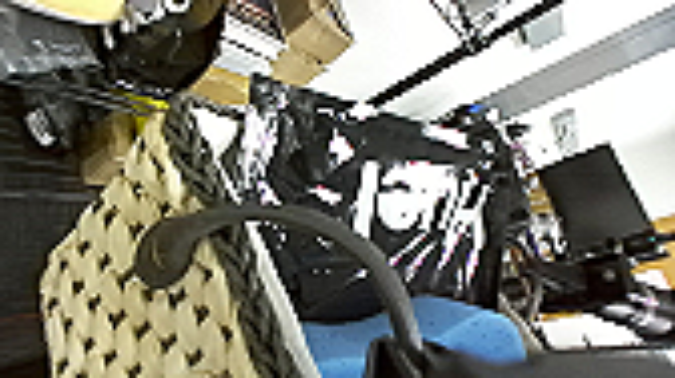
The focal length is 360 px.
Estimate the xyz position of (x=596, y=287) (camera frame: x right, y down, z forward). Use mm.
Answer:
(281, 94, 381)

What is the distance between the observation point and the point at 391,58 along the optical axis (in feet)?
6.200

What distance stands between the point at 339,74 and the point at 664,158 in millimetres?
3125

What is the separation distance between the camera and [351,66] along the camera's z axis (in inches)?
73.98

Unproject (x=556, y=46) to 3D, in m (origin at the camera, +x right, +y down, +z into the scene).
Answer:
(1.294, -0.884, 2.070)

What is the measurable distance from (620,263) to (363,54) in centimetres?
164.6

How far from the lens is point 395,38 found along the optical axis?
1.756 meters

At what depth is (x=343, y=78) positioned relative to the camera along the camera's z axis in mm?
1964

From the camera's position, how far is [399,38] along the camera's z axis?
1762 mm

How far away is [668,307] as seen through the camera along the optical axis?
1.262ft

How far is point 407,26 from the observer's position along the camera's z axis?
1697 mm

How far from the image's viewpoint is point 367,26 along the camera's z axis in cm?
164.0

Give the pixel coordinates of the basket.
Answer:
(122,291)

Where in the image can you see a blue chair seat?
(452, 327)
